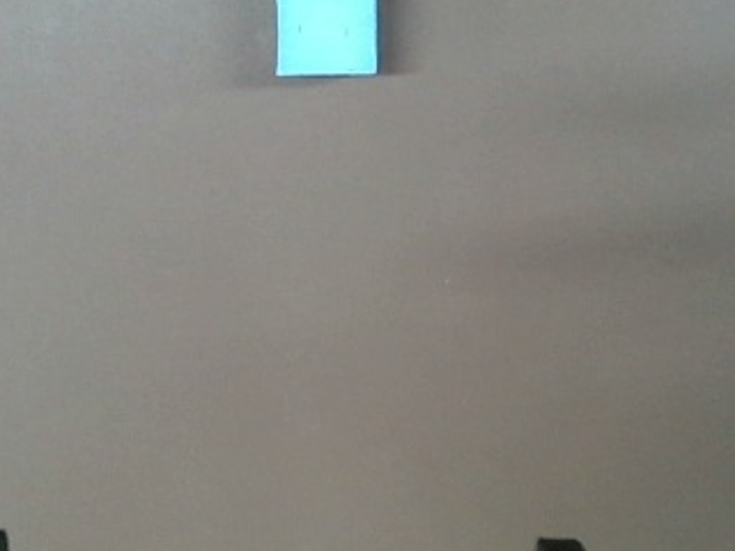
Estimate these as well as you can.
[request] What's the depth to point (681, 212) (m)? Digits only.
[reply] 0.615
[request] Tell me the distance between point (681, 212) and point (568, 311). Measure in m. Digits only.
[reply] 0.101
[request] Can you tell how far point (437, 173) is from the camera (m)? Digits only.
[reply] 0.610
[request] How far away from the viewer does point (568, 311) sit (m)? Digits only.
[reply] 0.635
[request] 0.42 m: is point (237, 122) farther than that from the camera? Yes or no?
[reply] yes
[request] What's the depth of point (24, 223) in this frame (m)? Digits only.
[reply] 0.622
